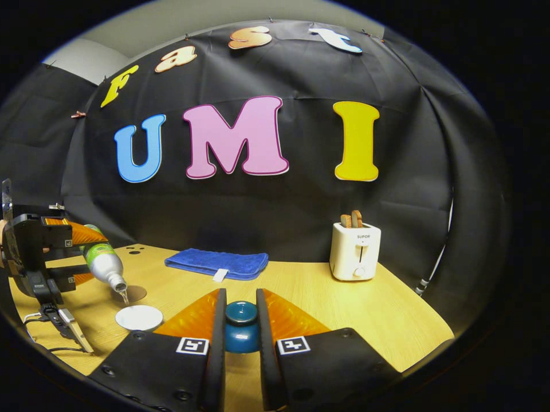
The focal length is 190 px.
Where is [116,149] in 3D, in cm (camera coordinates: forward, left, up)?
(67.8, 83.7, 36.8)

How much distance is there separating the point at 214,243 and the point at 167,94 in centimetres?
84.0

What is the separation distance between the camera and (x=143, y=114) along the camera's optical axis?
63.7 centimetres

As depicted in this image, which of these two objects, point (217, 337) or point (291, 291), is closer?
point (217, 337)

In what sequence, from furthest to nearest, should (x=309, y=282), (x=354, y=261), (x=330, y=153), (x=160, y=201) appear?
(x=160, y=201)
(x=330, y=153)
(x=309, y=282)
(x=354, y=261)

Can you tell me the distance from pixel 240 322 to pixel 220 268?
0.53 m

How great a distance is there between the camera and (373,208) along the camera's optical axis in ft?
1.87

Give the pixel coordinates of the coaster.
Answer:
(131, 294)

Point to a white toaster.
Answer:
(355, 249)

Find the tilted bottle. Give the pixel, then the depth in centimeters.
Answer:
(104, 264), 18.8 centimeters

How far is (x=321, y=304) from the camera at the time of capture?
13.98 inches

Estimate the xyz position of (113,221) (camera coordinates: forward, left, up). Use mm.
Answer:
(773, 933, -101)

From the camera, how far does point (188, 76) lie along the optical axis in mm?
589

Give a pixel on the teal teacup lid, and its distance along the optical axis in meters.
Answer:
(242, 311), 0.098 meters

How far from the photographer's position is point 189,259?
24.93 inches

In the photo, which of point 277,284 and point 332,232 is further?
point 332,232

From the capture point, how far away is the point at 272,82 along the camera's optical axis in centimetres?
55.6

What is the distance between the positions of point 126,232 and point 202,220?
1.802ft

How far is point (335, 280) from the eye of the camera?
1.573 feet

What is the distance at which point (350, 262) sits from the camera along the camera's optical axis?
1.409 feet

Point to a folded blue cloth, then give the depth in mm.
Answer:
(217, 262), 616 mm

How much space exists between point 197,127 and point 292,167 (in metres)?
0.41
